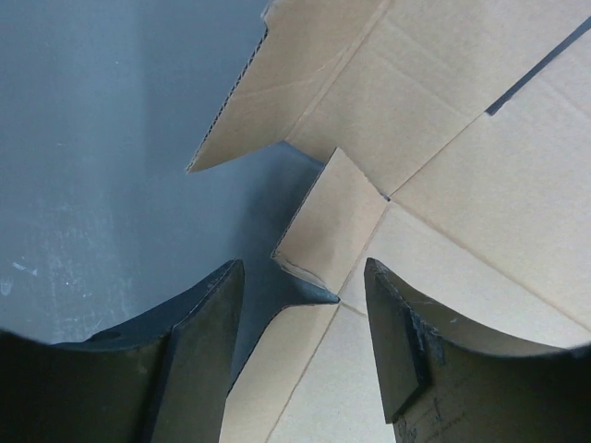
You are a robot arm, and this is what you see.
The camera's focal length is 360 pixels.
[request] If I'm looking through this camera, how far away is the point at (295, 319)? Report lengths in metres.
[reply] About 0.177m.
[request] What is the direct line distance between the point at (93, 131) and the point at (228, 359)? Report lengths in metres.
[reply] About 0.112m.
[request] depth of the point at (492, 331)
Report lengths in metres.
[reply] About 0.077m.
